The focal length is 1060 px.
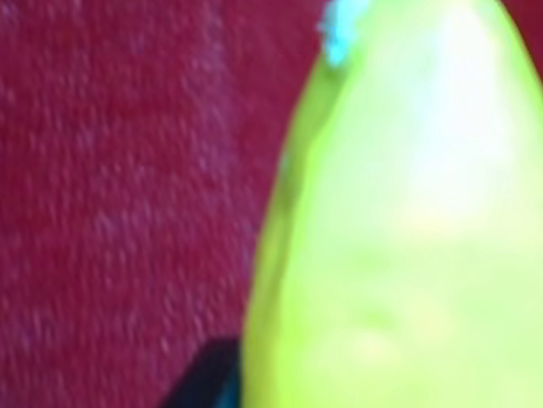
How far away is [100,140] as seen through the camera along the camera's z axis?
8.79 inches

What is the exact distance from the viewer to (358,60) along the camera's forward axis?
0.09 meters

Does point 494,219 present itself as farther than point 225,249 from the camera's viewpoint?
No

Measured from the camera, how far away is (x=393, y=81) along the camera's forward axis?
9.1cm

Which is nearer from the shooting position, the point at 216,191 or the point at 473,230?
the point at 473,230

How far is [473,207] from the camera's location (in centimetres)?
8.8

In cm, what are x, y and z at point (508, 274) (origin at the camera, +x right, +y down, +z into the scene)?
(2.0, 0.6, 8.9)

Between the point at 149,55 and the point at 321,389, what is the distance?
0.479 feet

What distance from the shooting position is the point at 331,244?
0.09 metres

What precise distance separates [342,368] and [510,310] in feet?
0.05

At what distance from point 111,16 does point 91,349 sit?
0.07 meters

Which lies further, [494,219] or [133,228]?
[133,228]

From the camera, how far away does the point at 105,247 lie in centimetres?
22.2

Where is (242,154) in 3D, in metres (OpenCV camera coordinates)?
(-0.006, -0.010, 0.225)

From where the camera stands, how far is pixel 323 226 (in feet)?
0.30

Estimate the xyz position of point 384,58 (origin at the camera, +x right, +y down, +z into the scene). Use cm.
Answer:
(1.0, -1.3, 9.2)

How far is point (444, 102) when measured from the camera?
0.09 m

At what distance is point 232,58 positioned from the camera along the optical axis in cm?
22.6
